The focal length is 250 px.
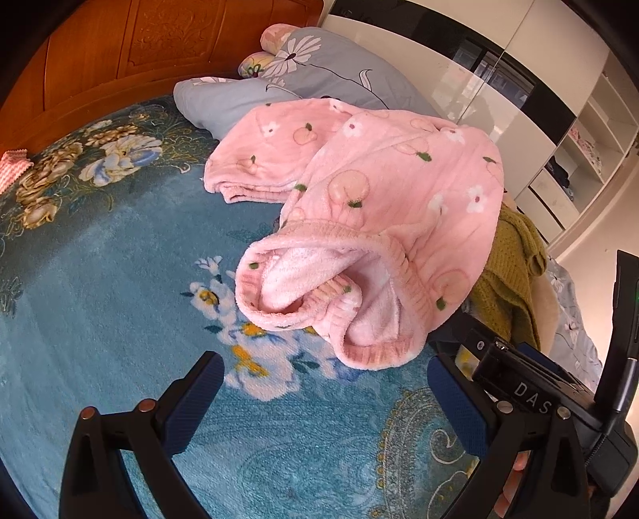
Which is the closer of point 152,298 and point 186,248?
point 152,298

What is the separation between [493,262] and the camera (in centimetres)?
22.5

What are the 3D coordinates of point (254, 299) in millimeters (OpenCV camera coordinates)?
(-73, 19, 259)

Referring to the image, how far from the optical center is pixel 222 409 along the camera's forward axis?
0.20 meters

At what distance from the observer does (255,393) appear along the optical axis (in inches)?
8.87

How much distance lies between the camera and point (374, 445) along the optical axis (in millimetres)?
225

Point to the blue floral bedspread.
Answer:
(99, 280)

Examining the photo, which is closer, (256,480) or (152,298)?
(256,480)

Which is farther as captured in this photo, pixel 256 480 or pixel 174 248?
pixel 174 248

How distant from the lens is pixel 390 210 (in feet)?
0.77

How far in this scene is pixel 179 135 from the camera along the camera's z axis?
0.43 m

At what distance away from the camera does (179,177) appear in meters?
0.36

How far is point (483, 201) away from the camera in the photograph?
0.22m

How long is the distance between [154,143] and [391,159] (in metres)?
0.52

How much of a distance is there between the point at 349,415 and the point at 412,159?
0.28 meters

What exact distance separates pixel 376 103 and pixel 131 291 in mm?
766

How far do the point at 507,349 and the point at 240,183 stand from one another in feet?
1.31

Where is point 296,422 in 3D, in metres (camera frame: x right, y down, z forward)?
(-0.026, 0.143, 0.220)
